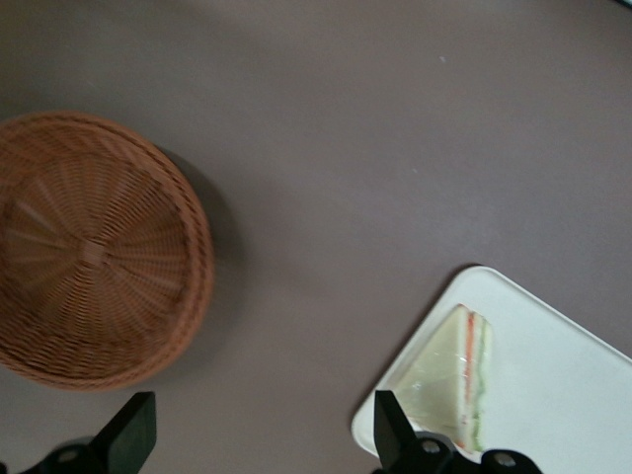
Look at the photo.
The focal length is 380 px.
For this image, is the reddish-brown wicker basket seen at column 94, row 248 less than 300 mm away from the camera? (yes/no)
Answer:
No
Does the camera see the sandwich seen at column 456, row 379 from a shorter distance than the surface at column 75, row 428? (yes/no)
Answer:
Yes
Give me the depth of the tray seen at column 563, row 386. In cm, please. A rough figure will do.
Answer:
45
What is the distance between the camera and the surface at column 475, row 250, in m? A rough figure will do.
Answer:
0.43
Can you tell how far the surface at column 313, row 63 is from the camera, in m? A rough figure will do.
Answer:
0.41
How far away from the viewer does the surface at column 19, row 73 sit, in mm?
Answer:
422
